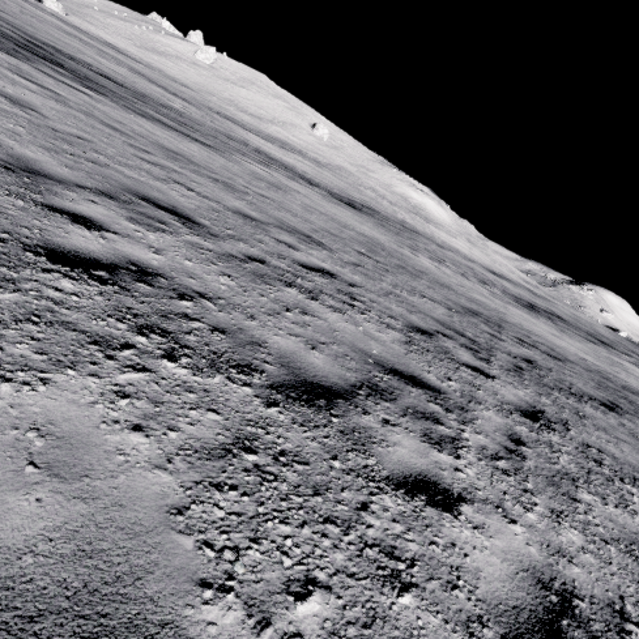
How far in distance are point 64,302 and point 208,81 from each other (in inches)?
3063

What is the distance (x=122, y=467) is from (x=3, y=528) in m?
0.50

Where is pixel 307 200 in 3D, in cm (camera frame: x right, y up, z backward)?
(-45, 477, -1702)

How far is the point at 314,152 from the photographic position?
66.4m

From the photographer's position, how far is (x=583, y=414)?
751 cm

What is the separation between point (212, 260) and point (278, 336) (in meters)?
1.61

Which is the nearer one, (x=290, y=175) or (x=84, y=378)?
(x=84, y=378)

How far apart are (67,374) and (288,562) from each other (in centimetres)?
154

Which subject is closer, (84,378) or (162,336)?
(84,378)

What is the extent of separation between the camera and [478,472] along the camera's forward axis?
142 inches

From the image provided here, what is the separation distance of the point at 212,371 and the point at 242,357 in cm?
42

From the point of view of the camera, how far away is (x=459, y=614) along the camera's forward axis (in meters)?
2.11

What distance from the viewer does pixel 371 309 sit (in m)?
6.81

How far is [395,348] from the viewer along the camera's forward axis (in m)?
5.58

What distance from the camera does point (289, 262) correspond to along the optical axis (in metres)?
6.90

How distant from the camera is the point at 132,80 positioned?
1165 inches

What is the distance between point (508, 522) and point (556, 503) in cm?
101

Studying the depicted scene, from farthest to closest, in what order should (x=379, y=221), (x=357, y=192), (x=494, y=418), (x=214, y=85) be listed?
(x=214, y=85)
(x=357, y=192)
(x=379, y=221)
(x=494, y=418)

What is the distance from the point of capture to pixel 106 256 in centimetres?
383

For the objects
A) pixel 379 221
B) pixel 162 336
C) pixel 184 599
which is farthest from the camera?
pixel 379 221

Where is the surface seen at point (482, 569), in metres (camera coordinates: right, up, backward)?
(1.01, -1.54, -2.50)

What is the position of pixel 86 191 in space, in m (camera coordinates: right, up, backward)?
(-2.77, 1.52, -5.13)

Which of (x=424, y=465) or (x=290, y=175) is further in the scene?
(x=290, y=175)
